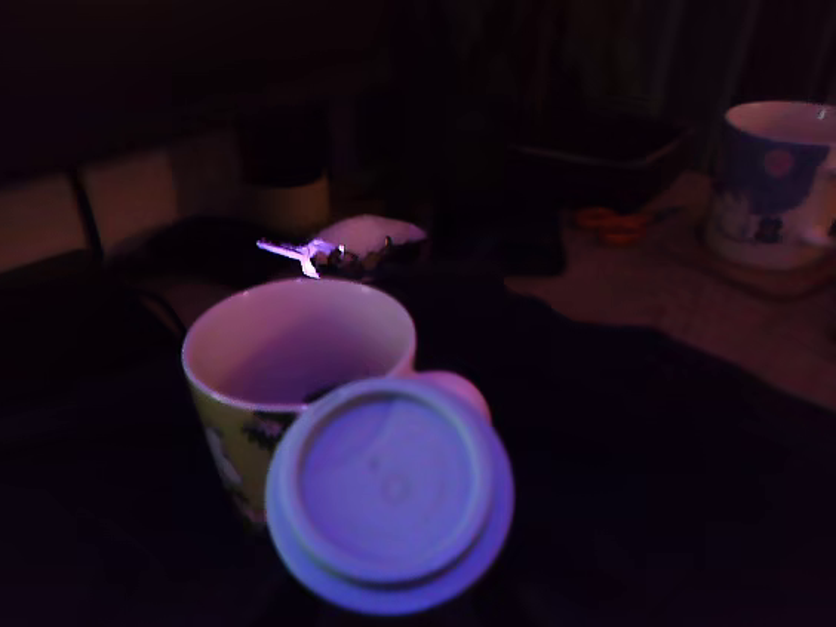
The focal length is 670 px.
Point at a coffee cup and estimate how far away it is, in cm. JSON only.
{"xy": [283, 341], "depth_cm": 27.5}
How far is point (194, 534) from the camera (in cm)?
25.8
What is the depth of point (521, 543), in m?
0.251
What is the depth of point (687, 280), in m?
0.420
